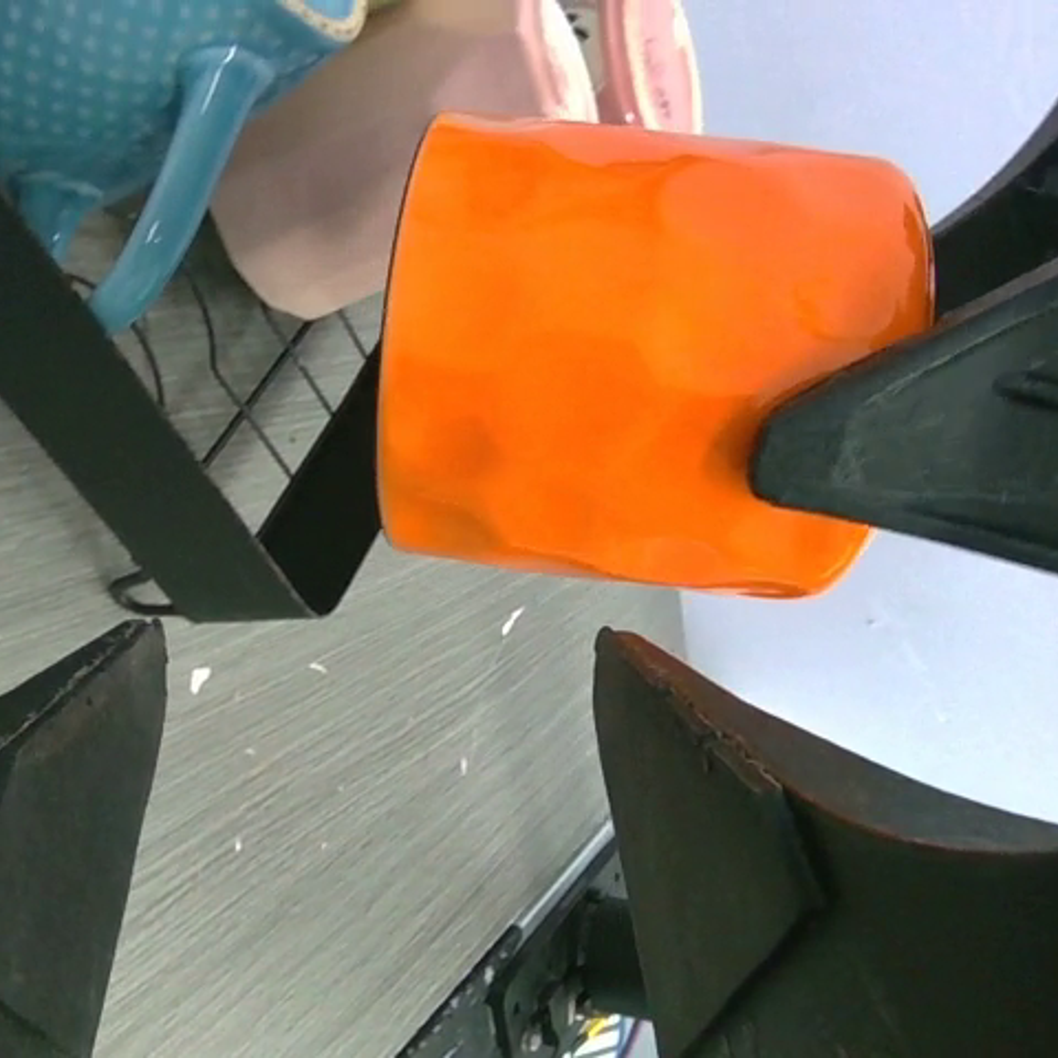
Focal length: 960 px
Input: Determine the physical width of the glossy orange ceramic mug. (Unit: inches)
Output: Approximately 2.7 in.
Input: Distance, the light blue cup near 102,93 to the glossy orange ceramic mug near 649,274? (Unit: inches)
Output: Approximately 4.9 in.
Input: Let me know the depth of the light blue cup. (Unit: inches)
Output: Approximately 7.8 in.
